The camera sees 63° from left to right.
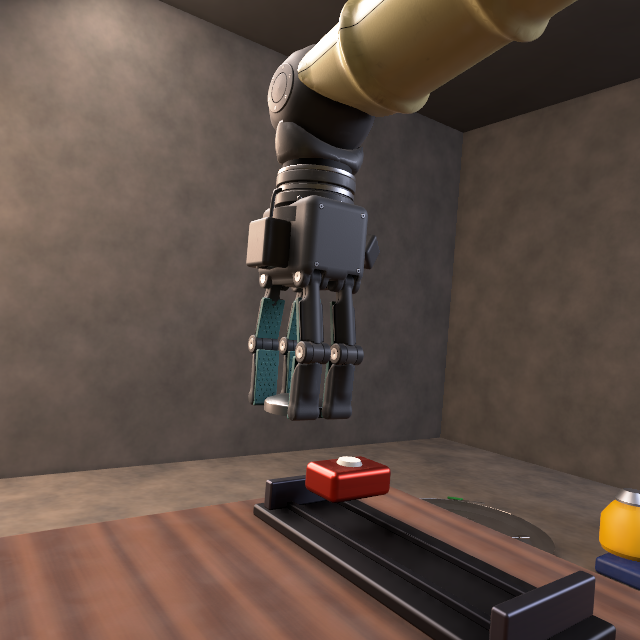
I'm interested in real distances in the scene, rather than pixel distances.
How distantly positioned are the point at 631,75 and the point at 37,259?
13.442 feet

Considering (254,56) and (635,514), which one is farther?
(254,56)

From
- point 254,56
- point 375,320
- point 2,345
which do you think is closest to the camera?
point 2,345

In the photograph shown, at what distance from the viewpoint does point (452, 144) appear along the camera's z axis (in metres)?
4.897

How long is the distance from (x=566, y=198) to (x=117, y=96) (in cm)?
331.3

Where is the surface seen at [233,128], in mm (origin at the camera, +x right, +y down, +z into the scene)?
(-591, -1309, 3579)

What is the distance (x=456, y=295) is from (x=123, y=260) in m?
3.021

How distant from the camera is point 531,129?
439.6 centimetres

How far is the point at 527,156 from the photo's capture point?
4.409m

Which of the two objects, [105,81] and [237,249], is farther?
[237,249]

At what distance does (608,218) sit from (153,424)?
350.7 centimetres

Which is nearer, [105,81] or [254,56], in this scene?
[105,81]

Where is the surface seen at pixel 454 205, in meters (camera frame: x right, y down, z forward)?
(1.270, -1.081, 4.945)

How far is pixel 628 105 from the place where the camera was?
3.776 meters

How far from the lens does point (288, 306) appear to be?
3.895 m

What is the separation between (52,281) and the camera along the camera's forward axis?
9.711 feet

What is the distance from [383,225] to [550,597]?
4.157m

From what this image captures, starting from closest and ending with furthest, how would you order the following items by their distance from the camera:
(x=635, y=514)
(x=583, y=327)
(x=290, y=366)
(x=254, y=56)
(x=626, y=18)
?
(x=290, y=366), (x=635, y=514), (x=626, y=18), (x=254, y=56), (x=583, y=327)

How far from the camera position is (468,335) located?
476.9 centimetres

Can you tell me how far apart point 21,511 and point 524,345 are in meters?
3.662

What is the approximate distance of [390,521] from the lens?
2.024 feet

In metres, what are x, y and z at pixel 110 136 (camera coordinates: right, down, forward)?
(-1.245, -1.091, 3.113)

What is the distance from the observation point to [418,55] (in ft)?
1.028
